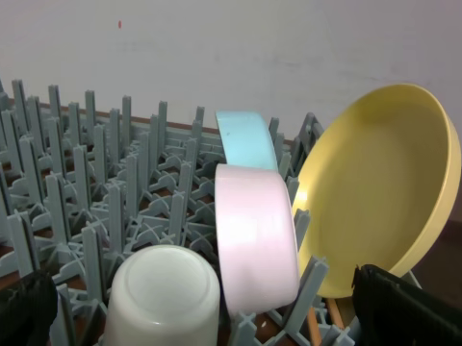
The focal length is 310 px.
fingertips → the round yellow plate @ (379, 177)	9.0 inches
